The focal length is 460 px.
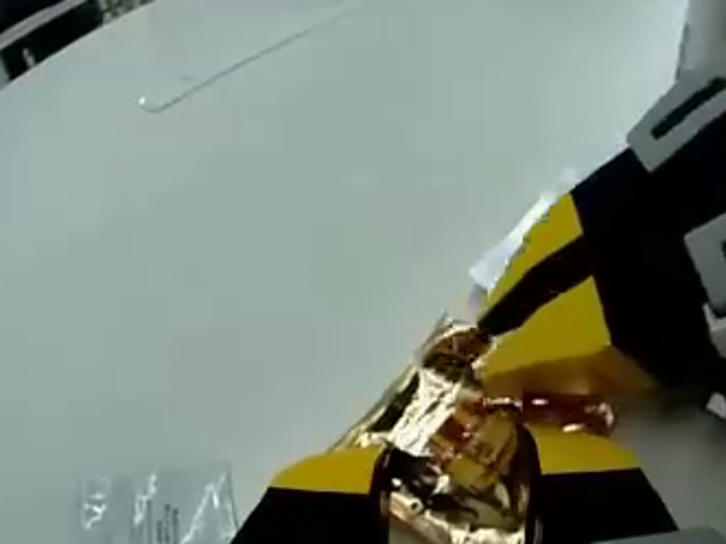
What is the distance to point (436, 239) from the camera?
0.602 ft

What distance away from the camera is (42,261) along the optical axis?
0.738 feet

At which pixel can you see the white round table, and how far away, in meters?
(200, 202), 0.230 meters

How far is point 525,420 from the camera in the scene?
125 mm

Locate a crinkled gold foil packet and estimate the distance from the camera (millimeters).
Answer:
[451, 431], 131 millimeters

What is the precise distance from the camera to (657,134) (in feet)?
0.34

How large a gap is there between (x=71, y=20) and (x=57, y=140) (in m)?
2.68

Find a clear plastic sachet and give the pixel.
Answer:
(151,523)

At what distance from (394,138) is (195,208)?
0.11 meters

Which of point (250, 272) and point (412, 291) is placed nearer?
point (412, 291)

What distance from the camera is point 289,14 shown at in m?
0.44

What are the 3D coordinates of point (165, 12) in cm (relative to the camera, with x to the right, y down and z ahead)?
(-33.4, -40.0, 61.1)

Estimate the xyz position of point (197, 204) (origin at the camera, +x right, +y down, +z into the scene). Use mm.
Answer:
(-87, -33, 230)

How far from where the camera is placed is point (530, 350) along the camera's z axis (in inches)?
4.16

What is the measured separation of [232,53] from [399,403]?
36.6cm

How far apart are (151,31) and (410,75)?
0.46 meters

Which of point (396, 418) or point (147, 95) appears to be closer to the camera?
point (396, 418)

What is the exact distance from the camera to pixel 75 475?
0.14 m

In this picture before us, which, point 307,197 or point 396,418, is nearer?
point 396,418

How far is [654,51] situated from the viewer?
0.899 ft
